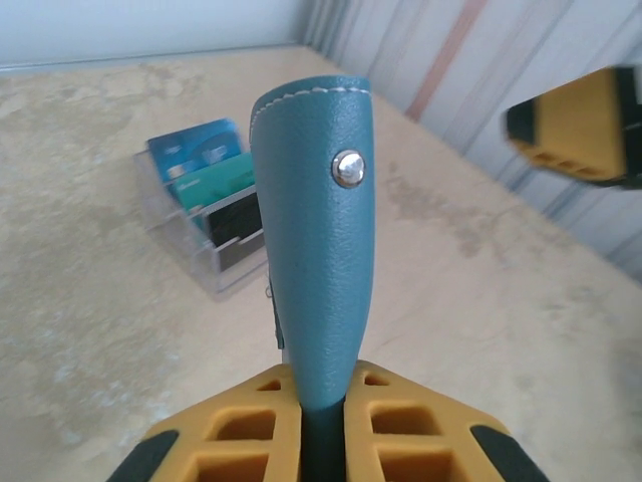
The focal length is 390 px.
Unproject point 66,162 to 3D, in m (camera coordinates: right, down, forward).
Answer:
(-0.231, -0.070, 0.357)

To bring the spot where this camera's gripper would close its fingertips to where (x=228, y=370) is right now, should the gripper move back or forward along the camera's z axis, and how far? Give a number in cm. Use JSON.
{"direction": "forward", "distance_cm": 18.4}

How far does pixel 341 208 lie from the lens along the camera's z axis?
0.219 feet

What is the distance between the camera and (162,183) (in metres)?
0.31

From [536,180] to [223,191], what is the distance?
548 millimetres

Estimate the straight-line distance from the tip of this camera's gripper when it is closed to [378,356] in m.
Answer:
0.25

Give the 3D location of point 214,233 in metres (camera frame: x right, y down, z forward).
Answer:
(-0.080, -0.004, 0.302)

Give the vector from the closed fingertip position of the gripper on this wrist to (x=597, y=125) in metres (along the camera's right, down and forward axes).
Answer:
(0.144, -0.093, 0.106)

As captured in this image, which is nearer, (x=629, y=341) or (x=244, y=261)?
(x=244, y=261)

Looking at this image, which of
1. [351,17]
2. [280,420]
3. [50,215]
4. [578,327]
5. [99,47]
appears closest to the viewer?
[280,420]

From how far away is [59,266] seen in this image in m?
0.29

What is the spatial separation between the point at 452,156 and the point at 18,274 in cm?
58.0

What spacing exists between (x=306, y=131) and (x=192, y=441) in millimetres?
52

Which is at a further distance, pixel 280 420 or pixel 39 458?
pixel 39 458

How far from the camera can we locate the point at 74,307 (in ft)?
0.89

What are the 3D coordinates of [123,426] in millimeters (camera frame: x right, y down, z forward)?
(-116, 113, 233)

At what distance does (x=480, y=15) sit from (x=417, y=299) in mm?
491

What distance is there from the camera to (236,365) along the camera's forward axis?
0.28 meters

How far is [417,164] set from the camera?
57.1 centimetres

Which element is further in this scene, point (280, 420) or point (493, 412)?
point (493, 412)

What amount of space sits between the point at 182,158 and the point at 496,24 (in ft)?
1.79

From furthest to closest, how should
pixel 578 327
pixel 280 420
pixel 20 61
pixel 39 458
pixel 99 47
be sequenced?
pixel 99 47 > pixel 20 61 > pixel 578 327 > pixel 39 458 > pixel 280 420

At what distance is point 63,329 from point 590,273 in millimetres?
603

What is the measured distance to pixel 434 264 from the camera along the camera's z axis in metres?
0.43

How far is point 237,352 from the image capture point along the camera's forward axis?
288 mm

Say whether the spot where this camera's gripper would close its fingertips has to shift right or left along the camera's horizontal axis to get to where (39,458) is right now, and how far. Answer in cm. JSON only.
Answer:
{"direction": "left", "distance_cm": 15.2}

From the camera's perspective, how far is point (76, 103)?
1.362ft
